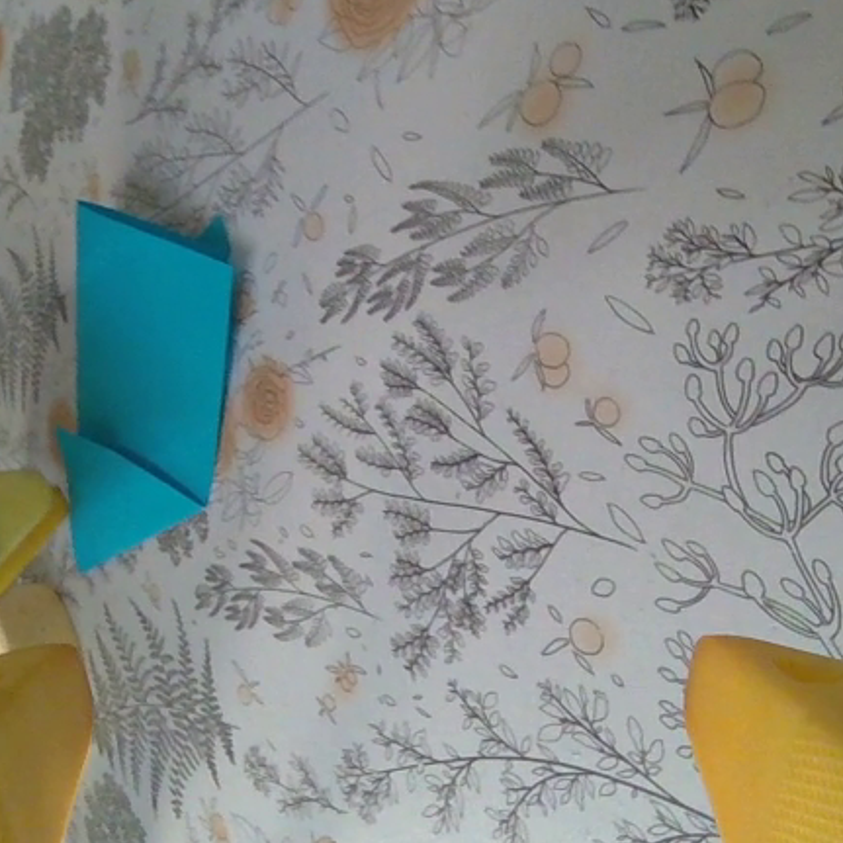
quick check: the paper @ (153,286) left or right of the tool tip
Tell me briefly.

Hmm, left.

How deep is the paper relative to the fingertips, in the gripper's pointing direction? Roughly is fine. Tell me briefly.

Approx. 22 cm.

